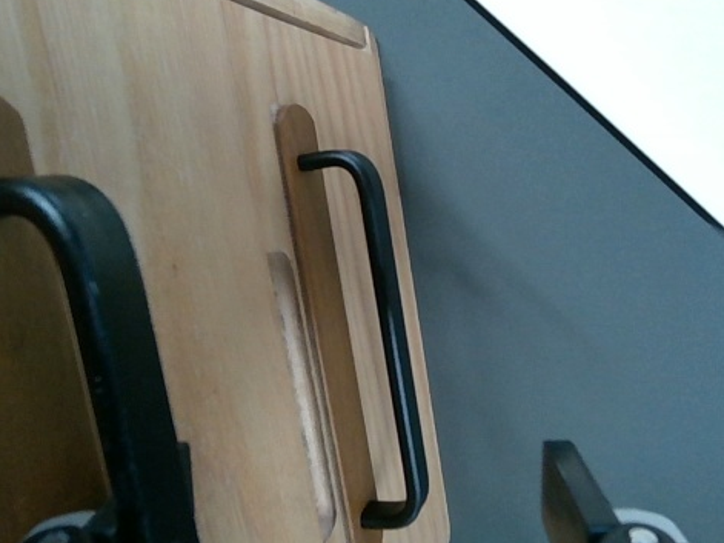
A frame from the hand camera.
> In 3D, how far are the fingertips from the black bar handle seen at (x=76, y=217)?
roughly 9.1 cm
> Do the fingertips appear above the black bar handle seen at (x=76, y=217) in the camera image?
no
